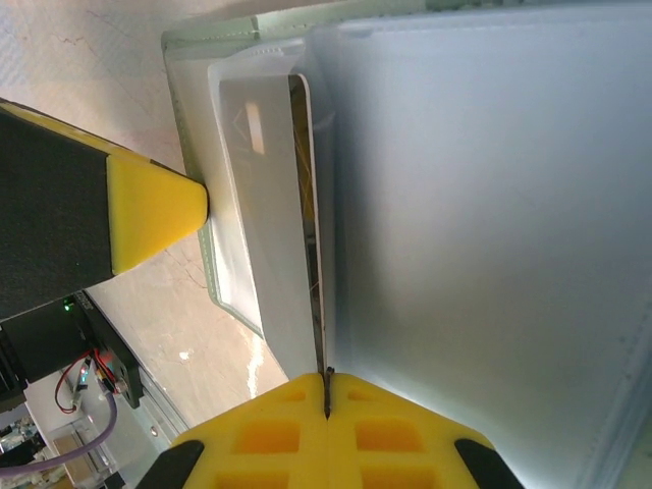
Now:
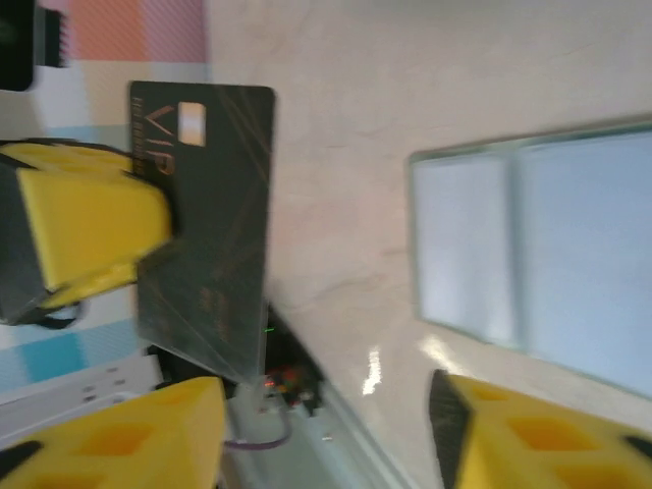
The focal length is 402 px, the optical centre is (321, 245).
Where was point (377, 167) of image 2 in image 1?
[122, 75]
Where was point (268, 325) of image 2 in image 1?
[68, 299]
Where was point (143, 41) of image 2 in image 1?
out of view
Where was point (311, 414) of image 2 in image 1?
[136, 404]
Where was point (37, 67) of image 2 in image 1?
out of view
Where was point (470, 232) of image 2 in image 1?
hidden
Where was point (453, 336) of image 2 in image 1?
[253, 336]
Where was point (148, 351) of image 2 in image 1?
out of view
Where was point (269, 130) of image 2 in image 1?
moved
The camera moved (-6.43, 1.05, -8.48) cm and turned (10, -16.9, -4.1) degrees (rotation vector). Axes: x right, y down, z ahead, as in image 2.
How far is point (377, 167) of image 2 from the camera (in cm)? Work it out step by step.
Same point in image 1: (122, 75)
Lens distortion: small
Corrected for the turn = (122, 75) rotated by (-10, 16.9, 4.1) degrees = (269, 156)
Parallax in x = 269 - 377 = -108 px
Pixels from centre = 269 - 321 = -52 px
Depth = (focal length × move right - pixels from centre × move ahead) / parallax = (402 × (-6.43) - (-52) × (-8.48)) / (-108) = (-2584.86 - 440.96) / (-108) = -3025.82 / (-108) = 28.0 cm
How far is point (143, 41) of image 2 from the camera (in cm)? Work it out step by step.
Same point in image 1: out of view, so can't triangulate
Depth by eye ≈ 55.9 cm
